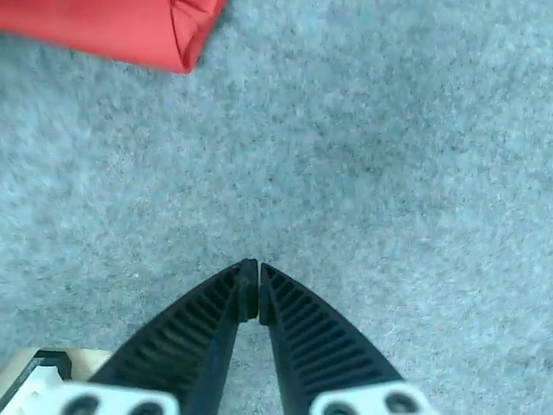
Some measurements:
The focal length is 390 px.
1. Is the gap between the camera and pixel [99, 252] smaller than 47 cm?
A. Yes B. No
A. Yes
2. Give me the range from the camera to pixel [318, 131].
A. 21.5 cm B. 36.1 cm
A. 21.5 cm
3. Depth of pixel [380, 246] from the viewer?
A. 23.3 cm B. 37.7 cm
A. 23.3 cm
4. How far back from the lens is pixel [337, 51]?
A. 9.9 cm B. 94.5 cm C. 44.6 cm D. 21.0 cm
D. 21.0 cm
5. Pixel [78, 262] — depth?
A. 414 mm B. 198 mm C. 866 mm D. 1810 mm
B. 198 mm
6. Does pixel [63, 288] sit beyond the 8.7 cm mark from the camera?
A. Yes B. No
A. Yes
